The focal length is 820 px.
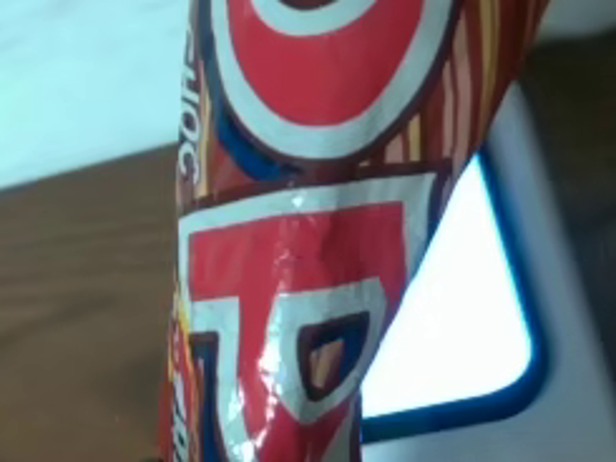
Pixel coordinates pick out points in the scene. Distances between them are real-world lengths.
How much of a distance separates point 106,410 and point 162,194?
3.52 inches

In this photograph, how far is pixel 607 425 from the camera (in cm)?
17.9

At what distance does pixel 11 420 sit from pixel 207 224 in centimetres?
26.9

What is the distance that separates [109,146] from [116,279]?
0.060 metres

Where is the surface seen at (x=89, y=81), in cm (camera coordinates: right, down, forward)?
(-8.3, -5.6, 29.8)

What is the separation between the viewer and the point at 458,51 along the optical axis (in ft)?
0.232

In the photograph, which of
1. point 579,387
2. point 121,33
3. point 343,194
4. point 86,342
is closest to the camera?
point 343,194

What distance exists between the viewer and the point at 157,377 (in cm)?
29.3

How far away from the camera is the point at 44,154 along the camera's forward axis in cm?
34.1

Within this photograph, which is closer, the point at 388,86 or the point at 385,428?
the point at 388,86

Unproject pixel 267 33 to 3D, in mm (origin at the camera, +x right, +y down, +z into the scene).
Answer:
(-4, -17, 70)

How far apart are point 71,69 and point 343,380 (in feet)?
0.815

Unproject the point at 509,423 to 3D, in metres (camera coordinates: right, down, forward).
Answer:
(0.041, 0.041, 0.179)

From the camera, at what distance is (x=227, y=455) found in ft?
0.234

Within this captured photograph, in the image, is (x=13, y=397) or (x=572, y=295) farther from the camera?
(x=13, y=397)

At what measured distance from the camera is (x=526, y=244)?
19.0 cm

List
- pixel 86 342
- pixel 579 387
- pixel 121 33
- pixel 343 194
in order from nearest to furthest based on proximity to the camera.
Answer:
pixel 343 194 → pixel 579 387 → pixel 121 33 → pixel 86 342

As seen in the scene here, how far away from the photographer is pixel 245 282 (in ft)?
0.229

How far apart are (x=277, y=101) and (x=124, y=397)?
0.245m

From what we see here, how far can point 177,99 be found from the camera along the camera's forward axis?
31.5 cm

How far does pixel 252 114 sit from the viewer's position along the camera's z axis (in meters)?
0.070

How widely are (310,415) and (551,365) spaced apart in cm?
12.1

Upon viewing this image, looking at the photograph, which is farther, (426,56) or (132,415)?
(132,415)
